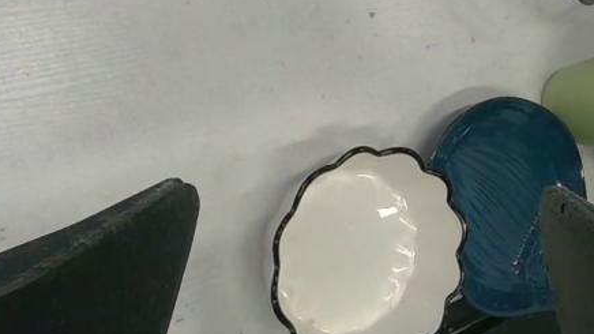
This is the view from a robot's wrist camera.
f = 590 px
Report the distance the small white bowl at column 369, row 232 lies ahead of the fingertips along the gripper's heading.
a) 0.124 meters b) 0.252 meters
a)

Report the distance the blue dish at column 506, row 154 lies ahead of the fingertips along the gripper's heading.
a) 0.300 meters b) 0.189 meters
b)

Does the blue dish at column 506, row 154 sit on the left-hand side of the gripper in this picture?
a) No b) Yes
a)

